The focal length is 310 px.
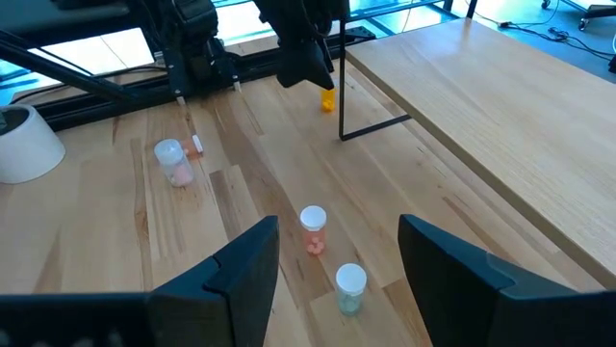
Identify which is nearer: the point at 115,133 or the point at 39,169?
the point at 39,169

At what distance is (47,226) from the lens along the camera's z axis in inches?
15.57

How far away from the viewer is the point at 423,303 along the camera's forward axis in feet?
0.289

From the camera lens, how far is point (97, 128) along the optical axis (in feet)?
1.765

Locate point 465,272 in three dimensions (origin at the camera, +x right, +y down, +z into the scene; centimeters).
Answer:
(3.3, 2.1, 6.8)

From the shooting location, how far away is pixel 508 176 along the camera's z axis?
0.229 meters

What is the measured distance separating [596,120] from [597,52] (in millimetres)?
2918

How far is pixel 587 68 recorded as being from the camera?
2.178m

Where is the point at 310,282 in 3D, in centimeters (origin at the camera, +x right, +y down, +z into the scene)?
(-0.5, 11.5, 33.2)

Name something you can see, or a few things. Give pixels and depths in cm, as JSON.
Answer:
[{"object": "pink bottle", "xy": [313, 229], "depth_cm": 31.1}]

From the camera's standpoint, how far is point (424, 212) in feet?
1.273

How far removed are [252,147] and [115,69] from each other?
16.94 inches

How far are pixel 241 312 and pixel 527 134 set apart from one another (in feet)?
0.926

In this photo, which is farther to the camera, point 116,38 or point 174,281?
point 116,38

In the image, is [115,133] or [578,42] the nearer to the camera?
[115,133]

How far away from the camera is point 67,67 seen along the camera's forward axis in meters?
0.499

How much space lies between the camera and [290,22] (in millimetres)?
416

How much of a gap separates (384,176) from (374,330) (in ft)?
0.663
